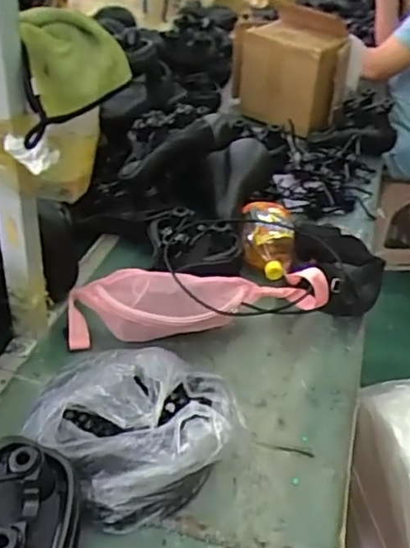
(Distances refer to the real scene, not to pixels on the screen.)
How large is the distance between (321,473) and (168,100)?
1264 millimetres

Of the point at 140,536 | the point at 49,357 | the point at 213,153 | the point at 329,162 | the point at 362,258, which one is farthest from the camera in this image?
the point at 329,162

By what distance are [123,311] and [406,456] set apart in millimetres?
541

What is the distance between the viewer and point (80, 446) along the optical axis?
71.2 centimetres

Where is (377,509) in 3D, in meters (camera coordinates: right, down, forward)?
(0.297, 0.406, 1.043)

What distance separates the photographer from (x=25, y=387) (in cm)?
89.0

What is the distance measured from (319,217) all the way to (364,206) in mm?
142

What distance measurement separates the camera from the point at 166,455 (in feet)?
2.321

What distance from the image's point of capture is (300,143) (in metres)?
1.579

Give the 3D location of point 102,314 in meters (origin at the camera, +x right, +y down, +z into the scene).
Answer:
(-0.165, 0.064, 0.964)

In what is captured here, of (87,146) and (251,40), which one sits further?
(251,40)

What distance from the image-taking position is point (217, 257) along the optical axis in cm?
106.9

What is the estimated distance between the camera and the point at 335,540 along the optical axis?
0.715 meters

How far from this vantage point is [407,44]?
178.5 centimetres

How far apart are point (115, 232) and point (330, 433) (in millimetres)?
603

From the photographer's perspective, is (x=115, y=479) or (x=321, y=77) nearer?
(x=115, y=479)

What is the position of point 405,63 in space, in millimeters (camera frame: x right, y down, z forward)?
(636, -670, 1890)

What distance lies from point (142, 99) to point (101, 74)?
0.702 m

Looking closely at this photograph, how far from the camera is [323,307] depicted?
0.995 m

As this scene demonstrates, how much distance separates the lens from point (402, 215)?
2.375 metres

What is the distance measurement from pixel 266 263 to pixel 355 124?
0.666 meters

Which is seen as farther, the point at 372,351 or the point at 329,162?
the point at 372,351

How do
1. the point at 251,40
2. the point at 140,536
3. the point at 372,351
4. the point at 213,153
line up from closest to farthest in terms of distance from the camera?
the point at 140,536 → the point at 213,153 → the point at 251,40 → the point at 372,351
